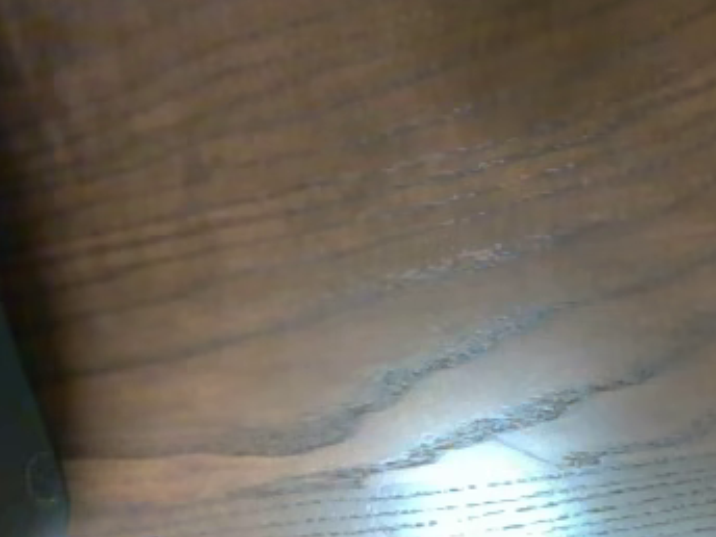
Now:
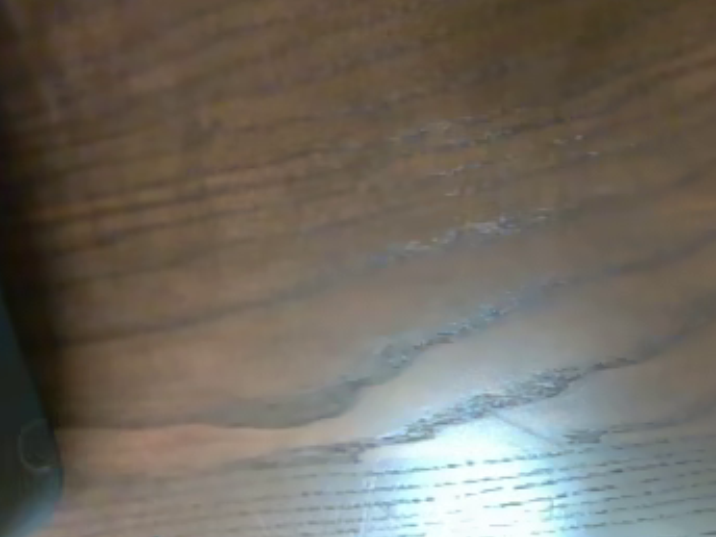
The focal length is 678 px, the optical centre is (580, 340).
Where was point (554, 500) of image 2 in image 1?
[556, 522]
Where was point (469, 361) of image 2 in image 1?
[468, 386]
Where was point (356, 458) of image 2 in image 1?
[360, 484]
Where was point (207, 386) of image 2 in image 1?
[211, 415]
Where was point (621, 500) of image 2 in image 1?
[622, 521]
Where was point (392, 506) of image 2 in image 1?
[395, 531]
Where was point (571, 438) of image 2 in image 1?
[571, 460]
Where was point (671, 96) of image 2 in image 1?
[660, 124]
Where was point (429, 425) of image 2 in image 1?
[431, 450]
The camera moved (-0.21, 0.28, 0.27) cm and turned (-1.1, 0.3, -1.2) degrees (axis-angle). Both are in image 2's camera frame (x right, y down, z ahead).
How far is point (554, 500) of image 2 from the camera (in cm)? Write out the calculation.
Match in image 1: (556, 522)
Lens distortion: small
Corrected for the turn = (556, 522) rotated by (1.1, -0.3, 1.2) degrees = (549, 508)
Disparity in y = 508 - 500 = 8 px, too small to triangulate
Depth: about 20.2 cm
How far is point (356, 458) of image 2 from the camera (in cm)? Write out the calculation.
Match in image 1: (360, 484)
Lens distortion: small
Corrected for the turn = (360, 484) rotated by (1.1, -0.3, 1.2) degrees = (354, 466)
Disparity in y = 466 - 458 = 8 px, too small to triangulate
Depth: about 20.7 cm
